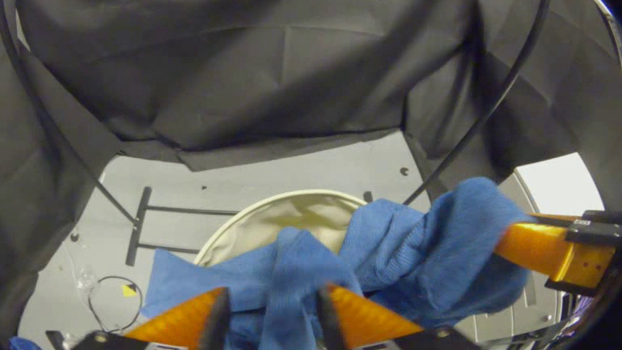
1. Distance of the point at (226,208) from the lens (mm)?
930
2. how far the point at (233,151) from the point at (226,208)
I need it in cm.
27.1
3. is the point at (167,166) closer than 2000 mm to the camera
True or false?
true
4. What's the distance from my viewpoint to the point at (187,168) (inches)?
39.2
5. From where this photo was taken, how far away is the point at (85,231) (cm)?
73.4
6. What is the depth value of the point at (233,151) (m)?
1.023
